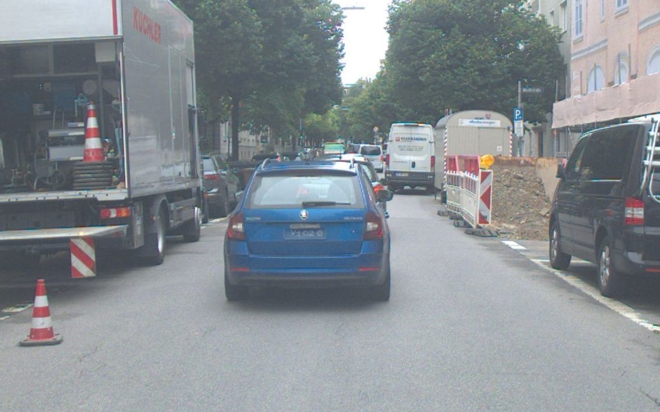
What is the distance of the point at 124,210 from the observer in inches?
503

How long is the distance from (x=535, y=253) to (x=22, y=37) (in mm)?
8731

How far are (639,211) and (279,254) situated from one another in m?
3.91

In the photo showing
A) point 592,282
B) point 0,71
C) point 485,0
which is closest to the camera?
point 592,282

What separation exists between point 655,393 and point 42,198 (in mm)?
8268

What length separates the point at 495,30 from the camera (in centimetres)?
4589

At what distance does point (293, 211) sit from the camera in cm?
992

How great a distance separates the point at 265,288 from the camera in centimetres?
1031

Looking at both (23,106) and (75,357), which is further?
(23,106)

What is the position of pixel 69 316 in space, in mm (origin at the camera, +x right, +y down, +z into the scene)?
(-2576, 1035, 10282)

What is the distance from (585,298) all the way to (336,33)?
32.8 m

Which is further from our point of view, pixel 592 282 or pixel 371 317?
pixel 592 282

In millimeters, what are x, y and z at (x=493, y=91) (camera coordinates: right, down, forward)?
(7320, -4908, 45540)

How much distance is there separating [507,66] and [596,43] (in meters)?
10.6

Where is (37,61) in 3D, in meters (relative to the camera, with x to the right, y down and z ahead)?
(-4.25, -2.01, 14.92)

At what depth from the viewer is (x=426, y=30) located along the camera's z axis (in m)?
44.8

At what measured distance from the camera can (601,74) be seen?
3425 cm

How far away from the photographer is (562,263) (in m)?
14.6

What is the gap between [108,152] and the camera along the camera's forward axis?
12.8 m

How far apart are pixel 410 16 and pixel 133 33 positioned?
1350 inches

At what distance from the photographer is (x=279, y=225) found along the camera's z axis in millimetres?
9972

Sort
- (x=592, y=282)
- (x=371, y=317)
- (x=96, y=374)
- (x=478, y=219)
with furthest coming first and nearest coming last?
1. (x=478, y=219)
2. (x=592, y=282)
3. (x=371, y=317)
4. (x=96, y=374)

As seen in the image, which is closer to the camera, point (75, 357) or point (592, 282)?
point (75, 357)
